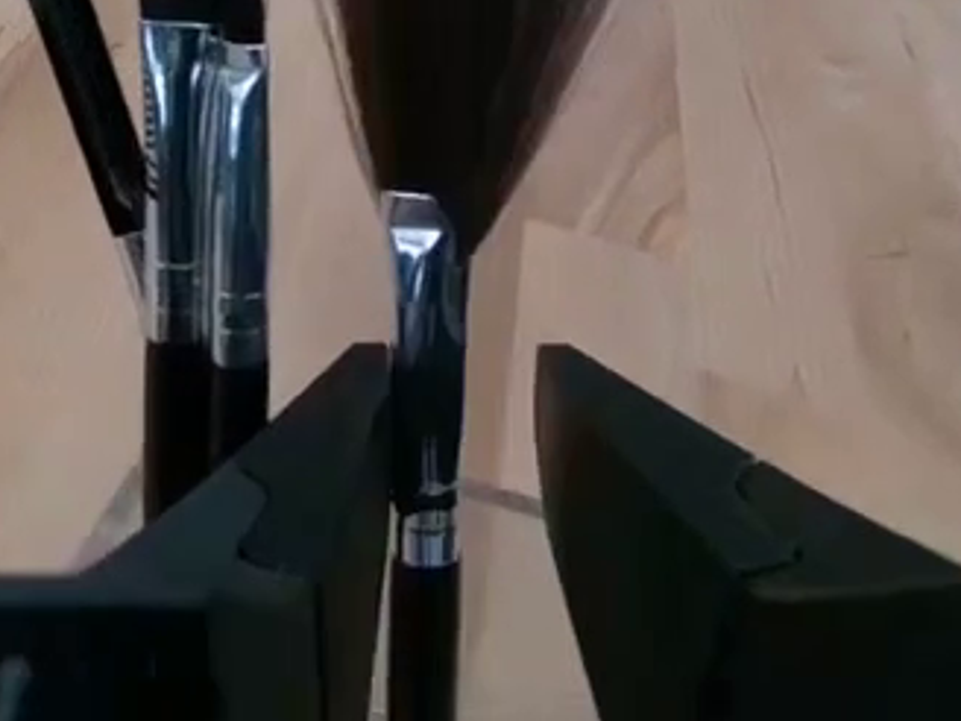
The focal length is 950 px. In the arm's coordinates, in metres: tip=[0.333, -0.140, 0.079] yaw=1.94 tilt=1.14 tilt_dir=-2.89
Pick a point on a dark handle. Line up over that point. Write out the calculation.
Dark handle: at (426, 605)
Where the gripper would land: (323, 651)
Offset right in the image ≈ -0.004 m
Offset up in the image ≈ -0.024 m (measured in the arm's xy plane; from this camera angle, the point appears above the landing spot)
Image right, in the arm's axes = (cos(yaw), sin(yaw)) = (cos(1.94), sin(1.94)) = (-0.361, 0.933)
Image up, in the arm's axes = (-sin(yaw), cos(yaw)) = (-0.933, -0.361)
Move = offset right × image right + offset up × image up = -0.004 × (-0.361, 0.933) + (-0.024) × (-0.933, -0.361) = (0.024, 0.005) m
Goal = tip + move = (0.333, -0.140) + (0.024, 0.005) = (0.357, -0.135) m
Distance to move = √(0.024² + 0.005²) = 0.025 m
Already lined up (within 0.02 m)? 0.025 ≥ 0.02, so no
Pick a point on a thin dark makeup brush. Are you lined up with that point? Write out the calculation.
Thin dark makeup brush: at (232, 121)
Where the gripper would land: (323, 651)
Offset right in the image ≈ -0.031 m
Offset up in the image ≈ 0.008 m
Image right, in the arm's axes = (cos(yaw), sin(yaw)) = (cos(1.94), sin(1.94)) = (-0.361, 0.933)
Image up, in the arm's axes = (-sin(yaw), cos(yaw)) = (-0.933, -0.361)
Move = offset right × image right + offset up × image up = -0.031 × (-0.361, 0.933) + 0.008 × (-0.933, -0.361) = (0.004, -0.032) m
Goal = tip + move = (0.333, -0.140) + (0.004, -0.032) = (0.337, -0.172) m
Distance to move = √(0.004² + (-0.032)²) = 0.032 m
Lined up (within 0.02 m)? 0.032 ≥ 0.02, so no
